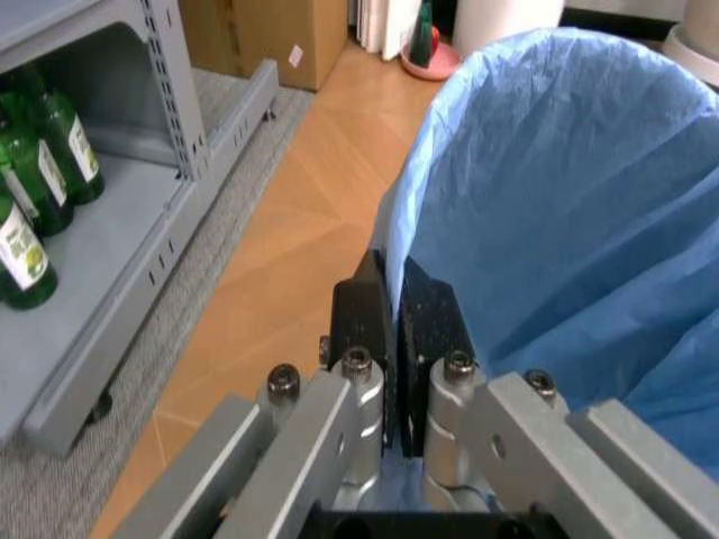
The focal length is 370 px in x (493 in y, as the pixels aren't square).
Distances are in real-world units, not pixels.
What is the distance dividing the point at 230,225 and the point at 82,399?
35.2cm

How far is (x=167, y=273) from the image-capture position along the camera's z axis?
0.621 m

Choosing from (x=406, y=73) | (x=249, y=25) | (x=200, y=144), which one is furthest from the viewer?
(x=406, y=73)

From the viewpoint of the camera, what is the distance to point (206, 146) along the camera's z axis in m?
0.681

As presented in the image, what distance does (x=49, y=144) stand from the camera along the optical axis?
0.533 metres

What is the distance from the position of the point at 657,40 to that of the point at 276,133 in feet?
5.181

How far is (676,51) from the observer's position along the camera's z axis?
1203 millimetres

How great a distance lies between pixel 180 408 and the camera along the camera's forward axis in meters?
0.528

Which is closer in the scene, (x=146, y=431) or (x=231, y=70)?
(x=146, y=431)

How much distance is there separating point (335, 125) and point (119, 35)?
1.718 ft

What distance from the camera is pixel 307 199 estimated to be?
2.643 feet

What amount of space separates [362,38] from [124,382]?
3.590 feet

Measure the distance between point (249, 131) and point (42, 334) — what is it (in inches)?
20.55

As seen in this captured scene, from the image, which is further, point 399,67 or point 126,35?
point 399,67

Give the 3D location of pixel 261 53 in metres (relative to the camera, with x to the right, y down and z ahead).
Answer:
(-0.275, -0.475, 1.033)

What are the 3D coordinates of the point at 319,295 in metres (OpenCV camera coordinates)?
(-0.067, 0.030, 0.656)

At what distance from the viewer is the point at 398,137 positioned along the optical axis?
968 mm

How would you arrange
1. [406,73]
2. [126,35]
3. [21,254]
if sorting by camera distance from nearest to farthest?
[21,254]
[126,35]
[406,73]

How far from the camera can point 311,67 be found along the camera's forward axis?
1.037 meters

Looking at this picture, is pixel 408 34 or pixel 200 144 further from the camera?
pixel 408 34

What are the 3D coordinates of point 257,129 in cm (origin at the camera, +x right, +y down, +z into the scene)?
(-25.9, -28.2, 94.1)

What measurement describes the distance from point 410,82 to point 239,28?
525mm

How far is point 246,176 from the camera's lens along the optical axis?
834 mm
